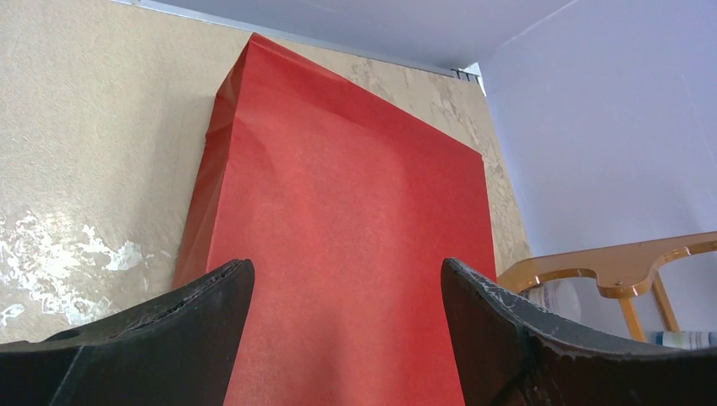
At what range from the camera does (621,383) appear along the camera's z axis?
0.157ft

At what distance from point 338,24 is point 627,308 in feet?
1.38

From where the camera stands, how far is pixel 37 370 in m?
0.05

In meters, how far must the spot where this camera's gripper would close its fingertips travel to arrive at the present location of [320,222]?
0.07

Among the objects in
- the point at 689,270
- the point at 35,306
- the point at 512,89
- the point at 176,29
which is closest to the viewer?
the point at 35,306

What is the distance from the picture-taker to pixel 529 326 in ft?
0.26

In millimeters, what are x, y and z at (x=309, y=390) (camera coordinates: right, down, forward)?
(-28, 94, 186)

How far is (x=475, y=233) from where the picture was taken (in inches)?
12.73

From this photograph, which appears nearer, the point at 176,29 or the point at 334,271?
the point at 334,271

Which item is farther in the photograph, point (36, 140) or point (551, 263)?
point (551, 263)

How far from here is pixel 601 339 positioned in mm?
71

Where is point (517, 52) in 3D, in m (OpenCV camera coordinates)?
(0.251, -0.252, 0.589)

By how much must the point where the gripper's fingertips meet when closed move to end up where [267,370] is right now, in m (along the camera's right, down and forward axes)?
(-0.039, 0.055, 0.026)

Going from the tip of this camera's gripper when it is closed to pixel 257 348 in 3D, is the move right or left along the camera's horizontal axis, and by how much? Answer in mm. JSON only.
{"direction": "left", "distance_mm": 43}

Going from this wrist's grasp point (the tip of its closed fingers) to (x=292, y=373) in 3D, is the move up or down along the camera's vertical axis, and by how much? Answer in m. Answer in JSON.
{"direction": "down", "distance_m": 0.060}

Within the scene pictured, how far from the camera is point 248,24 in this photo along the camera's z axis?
0.36 m

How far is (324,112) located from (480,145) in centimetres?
37.3

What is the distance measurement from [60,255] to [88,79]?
114mm

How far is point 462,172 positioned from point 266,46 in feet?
0.66

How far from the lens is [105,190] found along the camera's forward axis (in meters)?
0.23

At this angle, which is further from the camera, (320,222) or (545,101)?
(545,101)

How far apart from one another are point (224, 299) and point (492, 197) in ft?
1.60

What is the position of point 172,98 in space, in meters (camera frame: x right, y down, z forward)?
(-0.141, -0.080, 0.266)

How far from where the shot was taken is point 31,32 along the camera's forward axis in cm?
22.1

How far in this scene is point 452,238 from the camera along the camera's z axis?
0.30 metres

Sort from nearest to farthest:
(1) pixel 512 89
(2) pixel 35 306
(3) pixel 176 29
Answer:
(2) pixel 35 306 → (3) pixel 176 29 → (1) pixel 512 89

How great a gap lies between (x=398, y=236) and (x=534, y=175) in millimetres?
419
